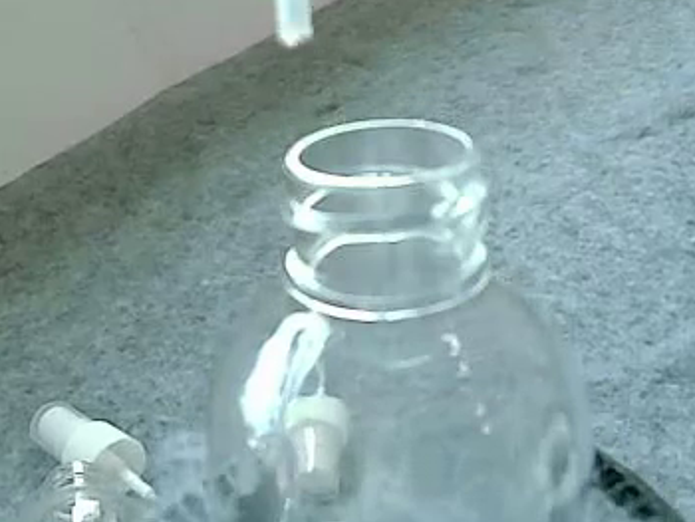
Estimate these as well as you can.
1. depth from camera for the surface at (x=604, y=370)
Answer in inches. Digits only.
12.1
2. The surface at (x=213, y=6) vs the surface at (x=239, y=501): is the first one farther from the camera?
yep
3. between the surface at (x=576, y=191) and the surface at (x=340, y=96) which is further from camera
surface at (x=340, y=96)
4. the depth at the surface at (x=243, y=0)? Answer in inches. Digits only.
24.9
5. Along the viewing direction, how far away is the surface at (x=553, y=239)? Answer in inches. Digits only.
15.2
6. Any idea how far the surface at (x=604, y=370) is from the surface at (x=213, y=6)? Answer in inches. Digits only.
16.0
